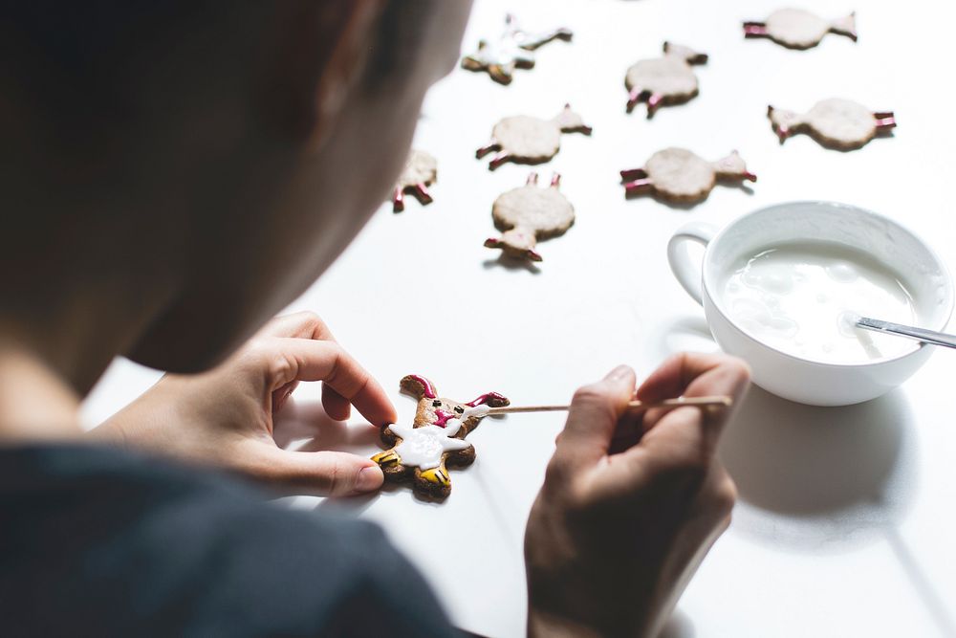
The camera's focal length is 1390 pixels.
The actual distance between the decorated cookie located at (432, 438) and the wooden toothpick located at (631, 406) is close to 113 millimeters.
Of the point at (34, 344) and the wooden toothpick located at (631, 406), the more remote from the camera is the wooden toothpick located at (631, 406).
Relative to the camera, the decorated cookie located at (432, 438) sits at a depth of 663 millimeters.
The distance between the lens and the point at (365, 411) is 678 millimeters.
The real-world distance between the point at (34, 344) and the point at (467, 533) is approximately 244 millimeters.
